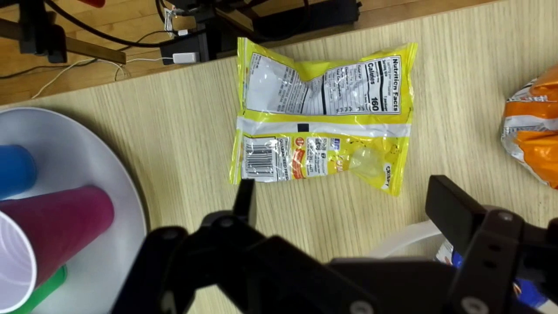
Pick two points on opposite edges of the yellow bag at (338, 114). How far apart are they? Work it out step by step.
Real size ≈ 14.7 cm
Edge pixels: (240, 108), (411, 120)
Apparent size = √((411 - 240)² + (120 - 108)²) = 171 px
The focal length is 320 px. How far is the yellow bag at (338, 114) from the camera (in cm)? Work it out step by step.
Depth = focal length × real size / apparent size = 320 × 14.7 / 171 = 27.5 cm
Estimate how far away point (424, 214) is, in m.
0.301
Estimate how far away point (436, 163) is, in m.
0.291
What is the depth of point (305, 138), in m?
0.275
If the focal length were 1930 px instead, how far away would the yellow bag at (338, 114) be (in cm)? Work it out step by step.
Depth = focal length × real size / apparent size = 1930 × 14.7 / 171 = 165.9 cm
